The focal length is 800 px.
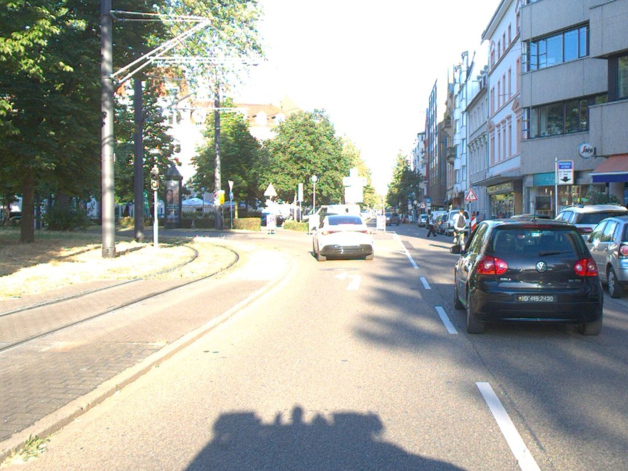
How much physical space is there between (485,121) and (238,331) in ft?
199

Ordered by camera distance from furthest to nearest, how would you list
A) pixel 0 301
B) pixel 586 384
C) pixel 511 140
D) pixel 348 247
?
pixel 511 140, pixel 348 247, pixel 0 301, pixel 586 384

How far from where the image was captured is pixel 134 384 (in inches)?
297

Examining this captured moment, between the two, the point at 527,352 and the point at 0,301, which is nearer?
the point at 527,352

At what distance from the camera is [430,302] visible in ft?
45.2

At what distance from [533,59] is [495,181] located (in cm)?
1121

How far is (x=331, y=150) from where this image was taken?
226 feet

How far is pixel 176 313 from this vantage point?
12.3m

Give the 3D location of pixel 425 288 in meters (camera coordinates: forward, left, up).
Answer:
(16.16, -2.26, -1.02)

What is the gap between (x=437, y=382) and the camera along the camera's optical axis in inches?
290

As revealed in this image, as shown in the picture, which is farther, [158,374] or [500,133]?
[500,133]

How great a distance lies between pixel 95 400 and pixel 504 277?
5.00 meters

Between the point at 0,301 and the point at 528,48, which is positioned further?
the point at 528,48

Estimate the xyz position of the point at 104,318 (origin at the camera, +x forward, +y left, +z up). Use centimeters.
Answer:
(1176, 297, -112)

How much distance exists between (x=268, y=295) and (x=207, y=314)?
135 inches

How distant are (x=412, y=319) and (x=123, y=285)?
304 inches

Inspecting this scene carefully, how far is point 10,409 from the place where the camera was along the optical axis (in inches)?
254

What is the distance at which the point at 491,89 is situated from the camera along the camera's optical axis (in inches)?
2543

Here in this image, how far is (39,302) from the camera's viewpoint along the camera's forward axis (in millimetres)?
14065

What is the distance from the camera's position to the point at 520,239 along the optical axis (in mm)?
9656

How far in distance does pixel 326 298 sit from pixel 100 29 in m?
15.0

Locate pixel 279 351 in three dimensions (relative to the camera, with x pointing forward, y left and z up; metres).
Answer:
(9.07, 0.38, -1.24)

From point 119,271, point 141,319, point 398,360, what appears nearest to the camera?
point 398,360
